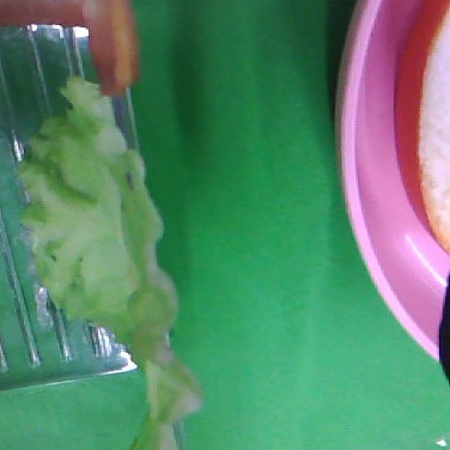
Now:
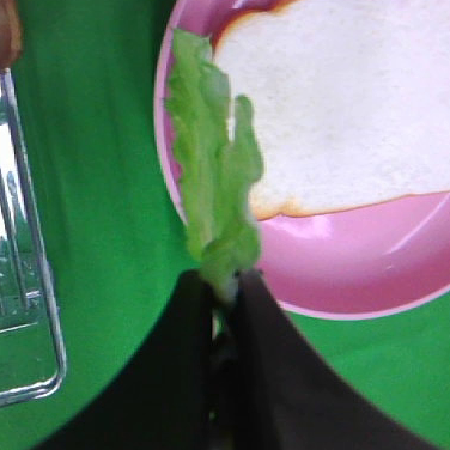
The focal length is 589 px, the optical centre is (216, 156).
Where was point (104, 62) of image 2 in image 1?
[256, 16]
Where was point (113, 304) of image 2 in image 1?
[242, 347]
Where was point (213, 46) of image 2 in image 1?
out of view
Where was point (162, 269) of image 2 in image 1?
[312, 307]
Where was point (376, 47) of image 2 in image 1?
out of view
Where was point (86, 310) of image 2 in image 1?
[207, 353]
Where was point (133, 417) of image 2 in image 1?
on the gripper
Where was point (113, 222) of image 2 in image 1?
[250, 243]
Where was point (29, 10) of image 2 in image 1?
out of view
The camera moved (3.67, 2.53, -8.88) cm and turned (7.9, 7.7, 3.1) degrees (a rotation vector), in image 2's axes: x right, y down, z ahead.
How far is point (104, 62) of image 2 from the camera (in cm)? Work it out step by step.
In image 1: (256, 16)
Lens distortion: small
With the camera's turn undone = (256, 16) rotated by (-7.9, -7.7, -3.1) degrees = (171, 100)
Shift in x = 171 - 104 = 67 px
Pixels from centre = 171 - 216 = -45 px
Depth = (focal length * move right - pixels from centre * move ahead) / shift = (589 * 3.67 - (-45) * (-8.88)) / 67 = (2161.63 - 399.6) / 67 = 1762.03 / 67 = 26.3 cm
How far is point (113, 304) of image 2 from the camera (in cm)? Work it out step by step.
In image 1: (242, 347)
Lens distortion: small
With the camera's turn undone = (242, 347) rotated by (-7.9, -7.7, -3.1) degrees = (175, 443)
Shift in y = 443 - 304 = 139 px
Pixels from centre = 443 - 156 = 287 px
Depth = (focal length * move down - pixels from centre * move ahead) / shift = (589 * 2.53 - 287 * (-8.88)) / 139 = (1490.17 - (-2548.56)) / 139 = 4038.73 / 139 = 29.1 cm
